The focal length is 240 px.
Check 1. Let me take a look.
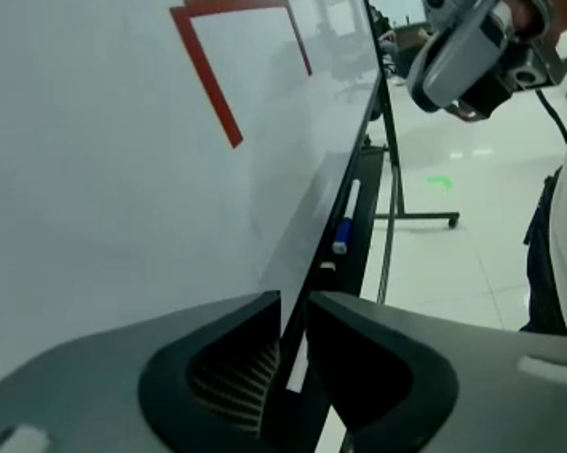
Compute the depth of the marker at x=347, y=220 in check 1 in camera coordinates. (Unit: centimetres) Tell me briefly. 25.0 cm, roughly.
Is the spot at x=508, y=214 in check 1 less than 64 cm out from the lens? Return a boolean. False
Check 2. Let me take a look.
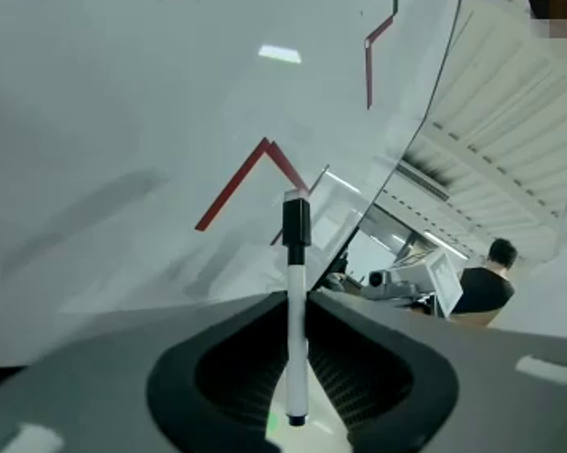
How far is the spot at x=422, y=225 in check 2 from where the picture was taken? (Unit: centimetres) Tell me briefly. Roughly 451.2 cm.
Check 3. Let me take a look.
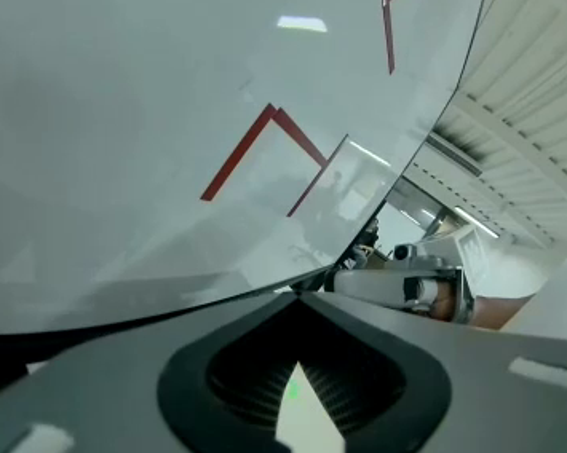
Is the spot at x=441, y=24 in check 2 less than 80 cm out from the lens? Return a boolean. True
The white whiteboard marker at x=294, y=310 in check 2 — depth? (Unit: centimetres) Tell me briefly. I'd say 12.1 cm.
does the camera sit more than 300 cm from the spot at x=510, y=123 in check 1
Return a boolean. False
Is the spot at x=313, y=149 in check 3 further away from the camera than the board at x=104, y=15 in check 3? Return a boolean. True
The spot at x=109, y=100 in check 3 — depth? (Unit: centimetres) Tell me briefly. Somewhere near 7.7 cm.
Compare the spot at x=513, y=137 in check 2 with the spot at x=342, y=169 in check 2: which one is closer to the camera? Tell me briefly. The spot at x=342, y=169 in check 2 sits closer.
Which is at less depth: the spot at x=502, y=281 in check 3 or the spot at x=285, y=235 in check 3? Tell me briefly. Looks like the spot at x=285, y=235 in check 3.
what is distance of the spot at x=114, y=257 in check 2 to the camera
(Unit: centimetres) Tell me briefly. Depth: 12.1 cm.
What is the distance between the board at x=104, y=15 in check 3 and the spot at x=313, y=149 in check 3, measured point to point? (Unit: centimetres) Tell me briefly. Straight line: 19.8 cm.
